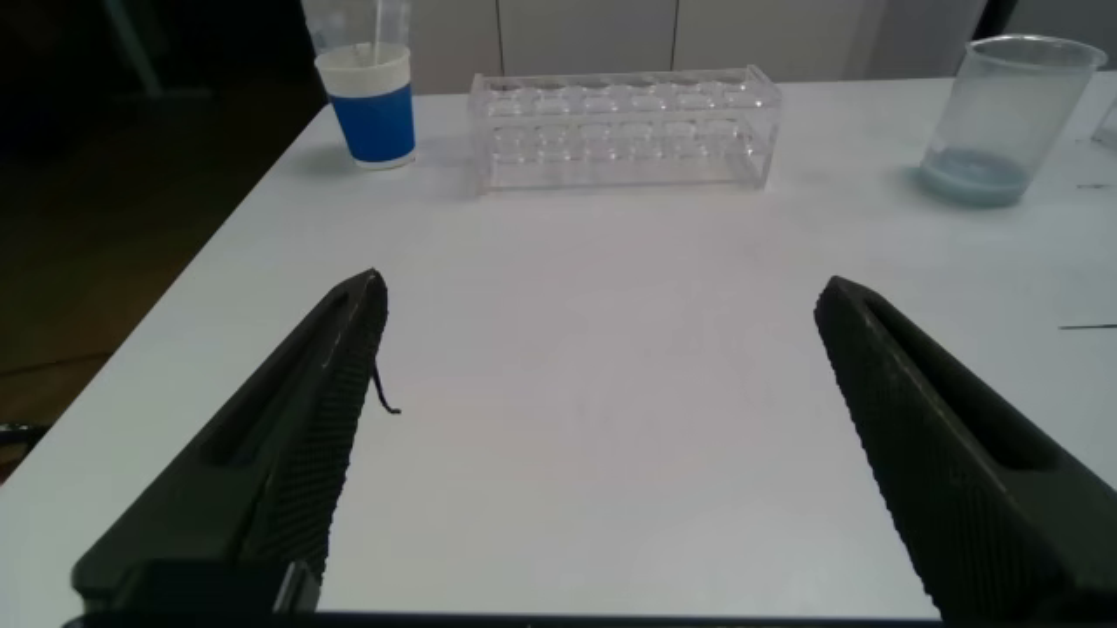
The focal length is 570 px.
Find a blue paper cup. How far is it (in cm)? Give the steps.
Location: (362, 68)
Edges: (361, 44), (369, 167)
Size in the image = √((369 − 361)² + (167 − 44)²) = 123 px
Actual size ≈ 10.0 cm
Depth = focal length × actual size ÷ size in the image = 570 × 10.0 ÷ 123 = 46.3 cm
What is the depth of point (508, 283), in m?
0.37
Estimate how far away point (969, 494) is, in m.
0.07
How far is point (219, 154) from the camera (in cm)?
234.5
